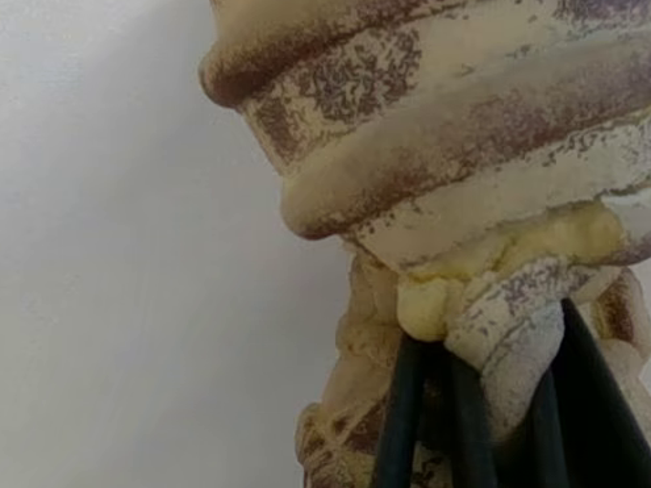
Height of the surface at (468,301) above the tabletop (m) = 0.082
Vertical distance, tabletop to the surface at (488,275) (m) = 0.081
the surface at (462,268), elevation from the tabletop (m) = 0.079
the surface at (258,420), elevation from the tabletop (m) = 0.000
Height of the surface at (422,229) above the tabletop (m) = 0.080
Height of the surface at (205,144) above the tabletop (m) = 0.000
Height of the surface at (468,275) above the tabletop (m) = 0.079
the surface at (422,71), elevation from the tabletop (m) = 0.080
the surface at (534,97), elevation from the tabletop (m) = 0.083
